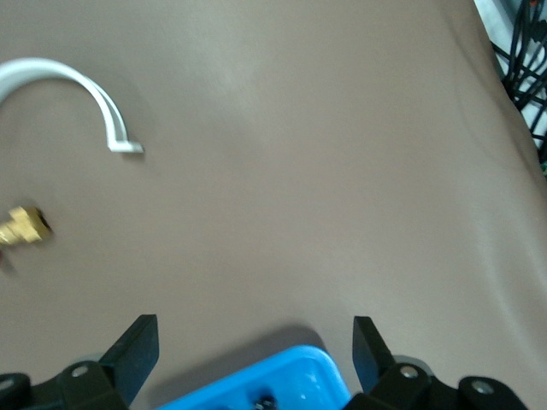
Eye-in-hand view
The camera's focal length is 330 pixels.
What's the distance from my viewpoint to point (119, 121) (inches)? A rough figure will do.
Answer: 14 in
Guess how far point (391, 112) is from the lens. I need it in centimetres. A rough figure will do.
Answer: 37 cm
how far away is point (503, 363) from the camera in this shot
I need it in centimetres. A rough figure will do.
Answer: 40 cm
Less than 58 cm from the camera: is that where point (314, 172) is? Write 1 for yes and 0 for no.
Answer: 1
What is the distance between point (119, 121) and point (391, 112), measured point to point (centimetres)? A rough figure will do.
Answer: 30 cm
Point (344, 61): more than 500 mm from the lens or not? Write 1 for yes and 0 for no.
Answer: 0
